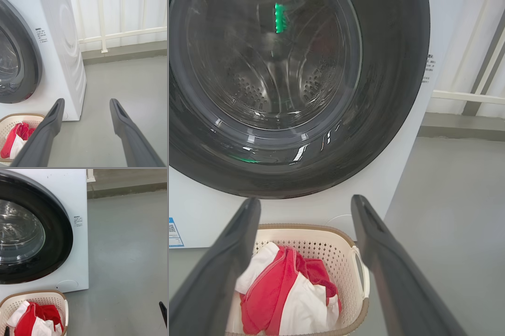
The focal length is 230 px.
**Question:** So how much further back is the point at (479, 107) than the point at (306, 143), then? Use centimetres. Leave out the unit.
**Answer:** 106.8

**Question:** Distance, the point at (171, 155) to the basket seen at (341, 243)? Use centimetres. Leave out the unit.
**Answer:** 39.1

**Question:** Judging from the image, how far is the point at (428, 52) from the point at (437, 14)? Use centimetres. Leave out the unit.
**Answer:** 5.2

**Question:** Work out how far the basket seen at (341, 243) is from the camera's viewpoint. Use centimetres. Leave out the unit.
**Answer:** 51.7

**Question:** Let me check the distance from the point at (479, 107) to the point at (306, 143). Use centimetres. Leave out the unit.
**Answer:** 148.0

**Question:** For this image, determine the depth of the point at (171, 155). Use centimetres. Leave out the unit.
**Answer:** 37.3

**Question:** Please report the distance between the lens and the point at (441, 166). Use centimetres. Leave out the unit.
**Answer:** 113.5

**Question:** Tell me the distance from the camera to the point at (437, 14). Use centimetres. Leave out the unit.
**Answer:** 34.9

